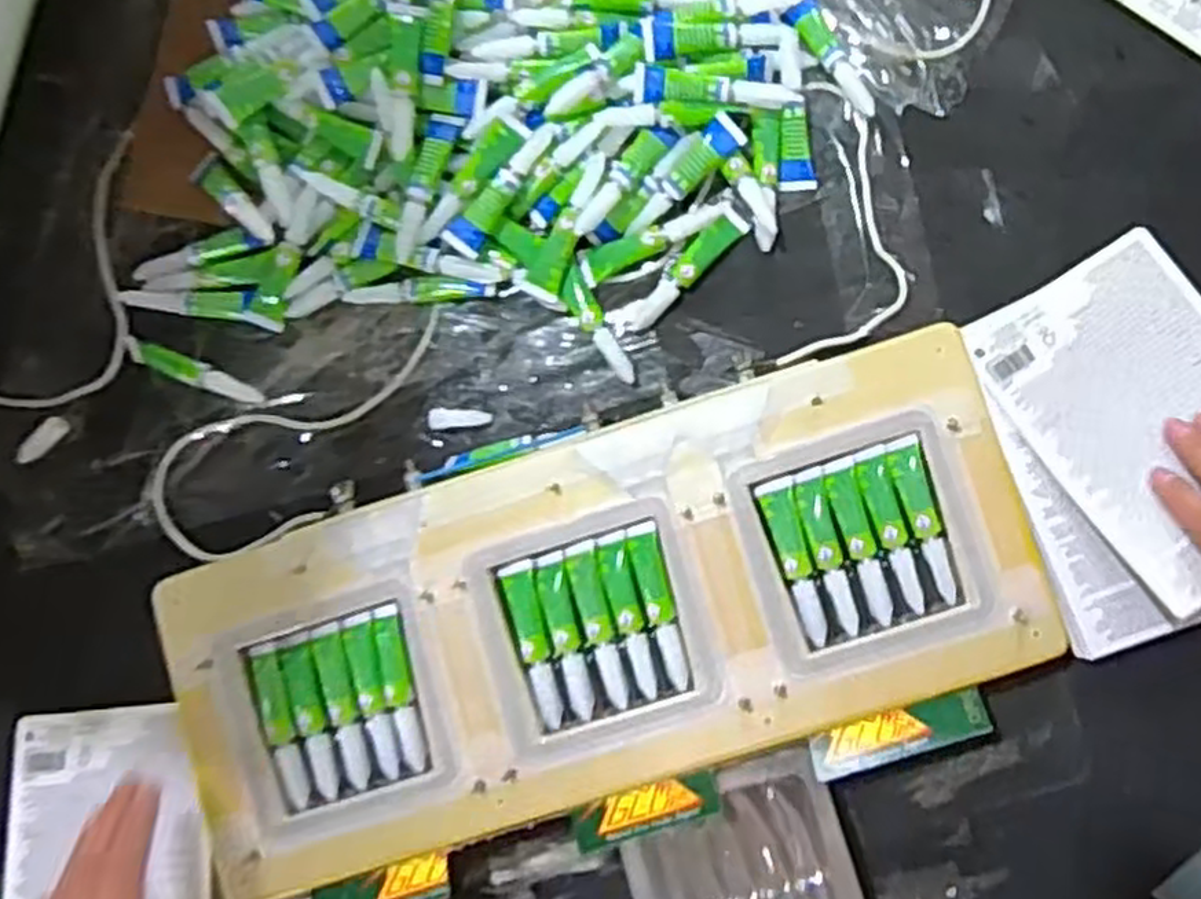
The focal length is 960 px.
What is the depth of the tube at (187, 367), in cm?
53.2
